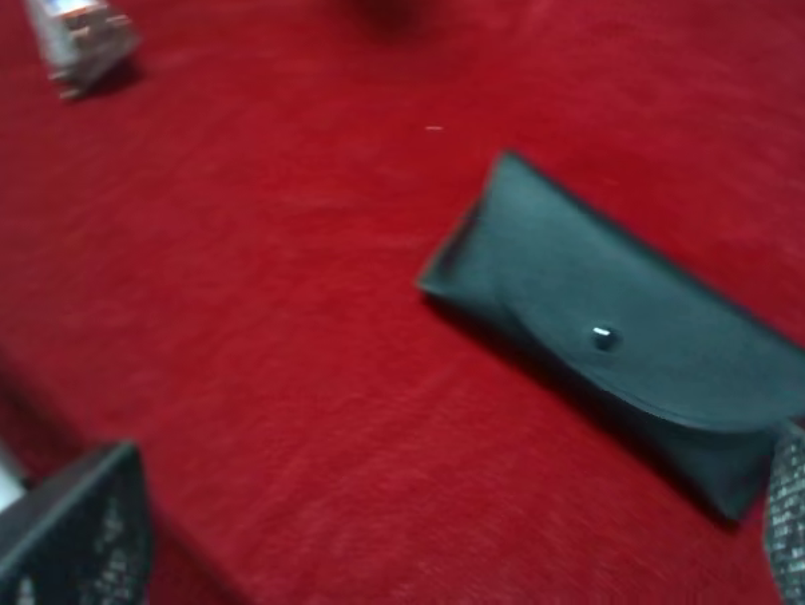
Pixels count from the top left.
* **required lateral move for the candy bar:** Left.
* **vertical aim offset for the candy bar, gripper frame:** Up by 1.6 inches.
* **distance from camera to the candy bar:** 15.2 inches.
